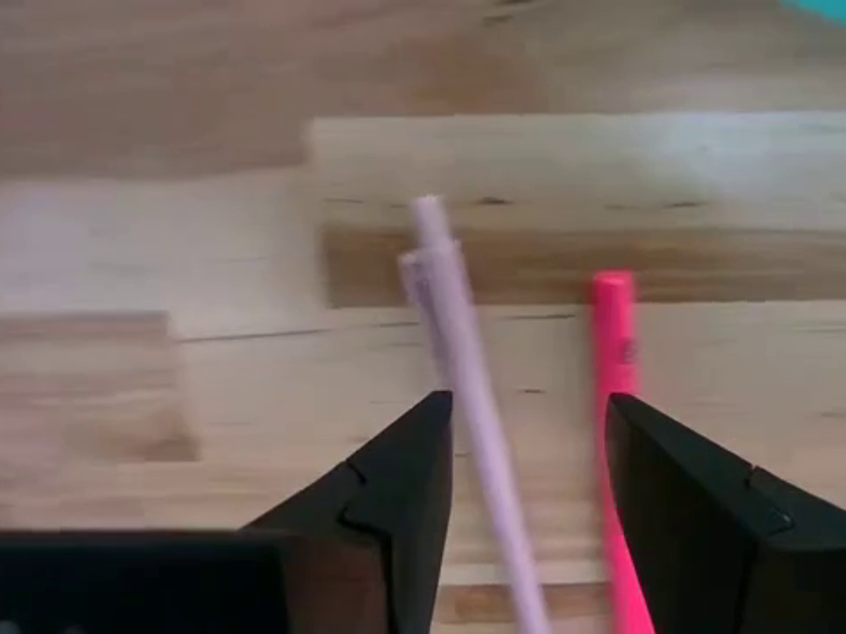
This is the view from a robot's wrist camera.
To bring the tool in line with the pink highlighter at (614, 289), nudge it right.
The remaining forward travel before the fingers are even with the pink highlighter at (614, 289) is 3.6 centimetres.
